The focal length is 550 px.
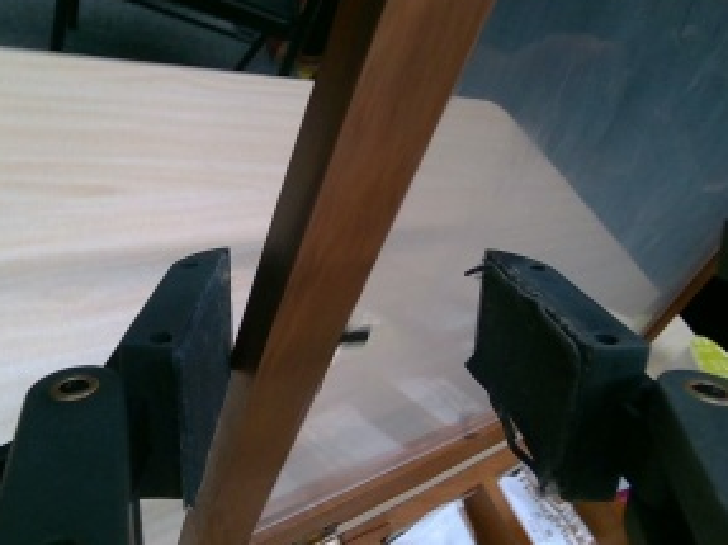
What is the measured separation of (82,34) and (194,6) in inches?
22.35

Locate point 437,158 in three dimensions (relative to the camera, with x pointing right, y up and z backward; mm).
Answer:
(12, 19, -93)

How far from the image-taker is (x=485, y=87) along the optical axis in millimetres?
91

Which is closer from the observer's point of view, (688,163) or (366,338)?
(366,338)

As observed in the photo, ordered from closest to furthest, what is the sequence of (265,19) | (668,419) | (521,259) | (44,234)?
(668,419)
(521,259)
(44,234)
(265,19)

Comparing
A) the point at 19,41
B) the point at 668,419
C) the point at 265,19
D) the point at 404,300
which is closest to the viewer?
the point at 668,419

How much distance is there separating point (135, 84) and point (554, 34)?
0.313m

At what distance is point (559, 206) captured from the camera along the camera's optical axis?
14.8 cm

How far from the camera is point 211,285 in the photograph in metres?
0.086

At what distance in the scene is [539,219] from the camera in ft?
0.473

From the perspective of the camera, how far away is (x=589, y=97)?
0.379 feet

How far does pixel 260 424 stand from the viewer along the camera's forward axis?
97 mm

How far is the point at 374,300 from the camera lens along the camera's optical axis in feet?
0.353

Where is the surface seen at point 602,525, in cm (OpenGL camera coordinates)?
(10.6, -11.3, -25.6)

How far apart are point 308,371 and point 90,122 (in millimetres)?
272

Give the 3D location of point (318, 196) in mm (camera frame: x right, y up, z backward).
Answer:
(-6, 11, -76)

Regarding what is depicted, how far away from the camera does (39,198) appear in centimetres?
25.4

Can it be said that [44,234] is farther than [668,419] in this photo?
Yes

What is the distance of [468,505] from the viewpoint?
227 mm

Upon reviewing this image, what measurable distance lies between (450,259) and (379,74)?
59 millimetres

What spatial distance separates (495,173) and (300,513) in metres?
0.123

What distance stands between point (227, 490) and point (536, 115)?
0.094m

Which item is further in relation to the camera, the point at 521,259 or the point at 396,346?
the point at 396,346
